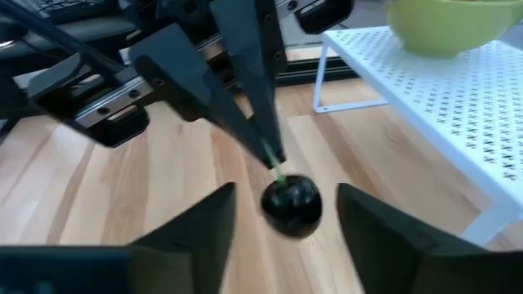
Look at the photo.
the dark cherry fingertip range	0.8 cm.
